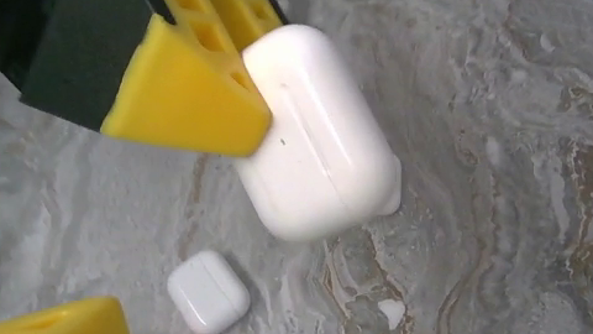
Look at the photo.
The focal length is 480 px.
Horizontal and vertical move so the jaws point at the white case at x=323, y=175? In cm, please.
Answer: 1.1 centimeters to the left / 0.5 centimeters up
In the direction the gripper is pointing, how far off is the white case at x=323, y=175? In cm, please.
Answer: about 4.4 centimeters
